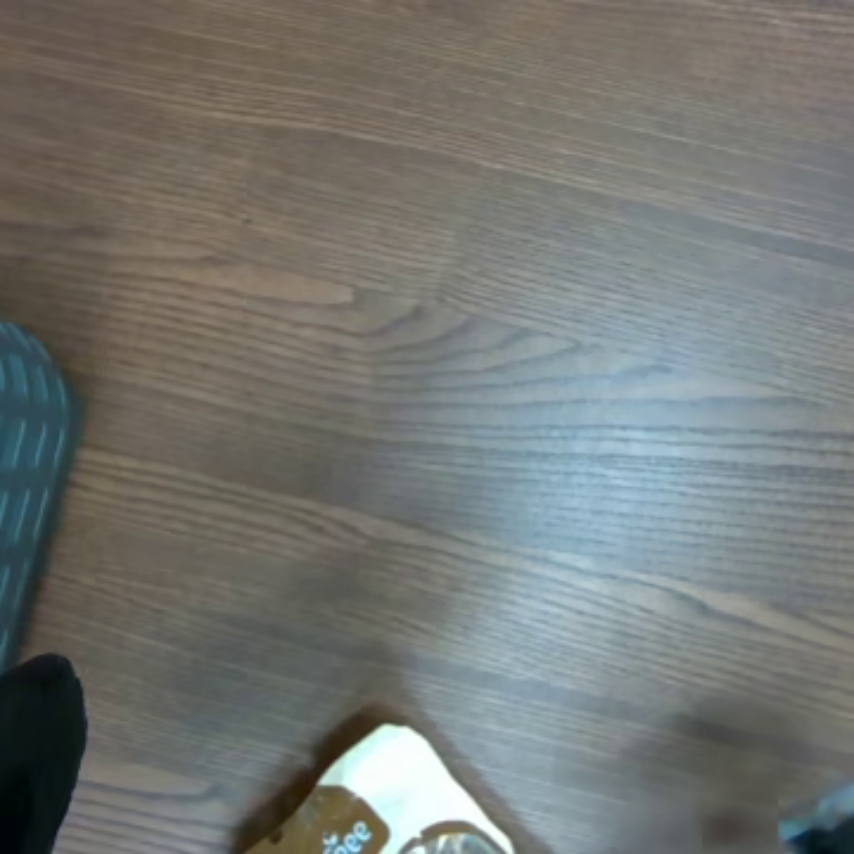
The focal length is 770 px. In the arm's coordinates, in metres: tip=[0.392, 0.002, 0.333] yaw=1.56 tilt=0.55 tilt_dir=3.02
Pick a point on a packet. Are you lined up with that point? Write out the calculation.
Packet: at (387, 805)
Going straight down, the gripper lands at: (433, 542)
Gap right in the image ≈ -0.023 m
Gap up in the image ≈ -0.134 m
Image right, in the arm's axes = (cos(yaw), sin(yaw)) = (cos(1.56), sin(1.56)) = (0.011, 1.000)
Image up, in the arm's axes = (-sin(yaw), cos(yaw)) = (-1.000, 0.011)
Move = gap right · image right + gap up · image up = -0.023 · (0.011, 1.000) + (-0.134) · (-1.000, 0.011) = (0.134, -0.024) m
New position = tip + move = (0.392, 0.002) + (0.134, -0.024) = (0.526, -0.022) m
Length of the move = √(0.134² + (-0.024)²) = 0.136 m
Lined up (within 0.02 m)? 0.136 ≥ 0.02, so no
